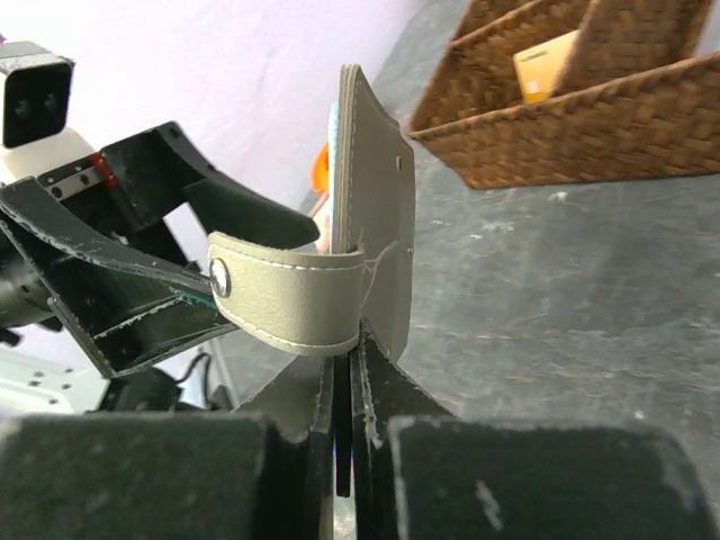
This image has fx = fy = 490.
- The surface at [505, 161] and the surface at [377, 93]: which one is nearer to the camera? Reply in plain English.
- Pretty sure it's the surface at [505, 161].
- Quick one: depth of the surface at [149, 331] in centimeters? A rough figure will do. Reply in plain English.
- Somewhere near 23 cm.
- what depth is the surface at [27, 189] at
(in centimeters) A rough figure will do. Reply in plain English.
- I'd say 21 cm.
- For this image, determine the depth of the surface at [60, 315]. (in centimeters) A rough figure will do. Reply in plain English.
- About 22 cm from the camera.
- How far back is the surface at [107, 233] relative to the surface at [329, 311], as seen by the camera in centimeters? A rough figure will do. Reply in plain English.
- It's 17 cm farther away.
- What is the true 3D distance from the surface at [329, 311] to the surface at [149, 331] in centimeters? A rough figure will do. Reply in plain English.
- Close to 17 cm.
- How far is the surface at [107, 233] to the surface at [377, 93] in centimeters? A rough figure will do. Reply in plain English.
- Looks like 56 cm.
